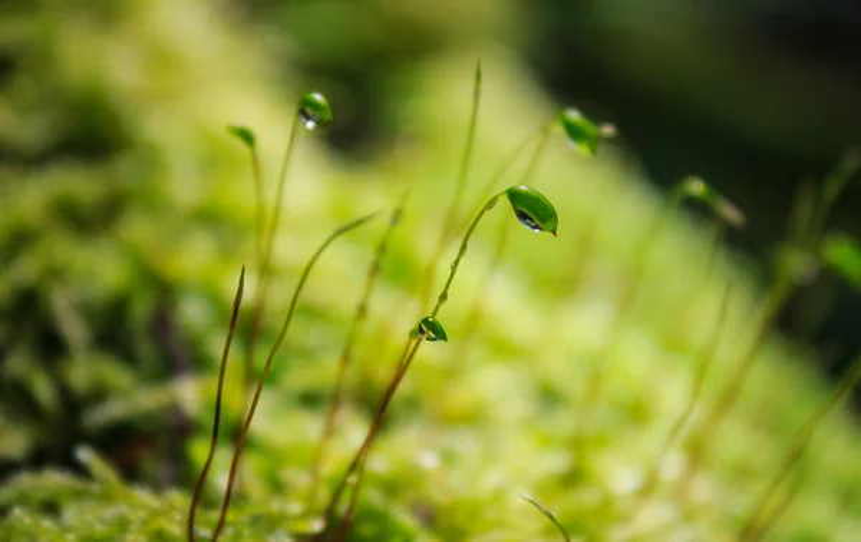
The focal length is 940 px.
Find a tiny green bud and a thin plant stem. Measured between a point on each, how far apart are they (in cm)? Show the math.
Tiny green bud: at (711, 200), depth ~ 6.1 cm
Thin plant stem: at (349, 350), depth ~ 6.2 cm
Offset across the image ~ 2.6 cm
Depth offset = 6.2 - 6.1 = 0.1 cm
Distance = sqrt(offset across the image**2 + depth offset**2) = sqrt(2.6**2 + 0.1**2) = 2.6 cm
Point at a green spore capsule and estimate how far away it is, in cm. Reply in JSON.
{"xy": [533, 210], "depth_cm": 4.9}
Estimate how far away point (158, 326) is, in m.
0.08
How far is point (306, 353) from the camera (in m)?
0.08
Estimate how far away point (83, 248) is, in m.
0.08
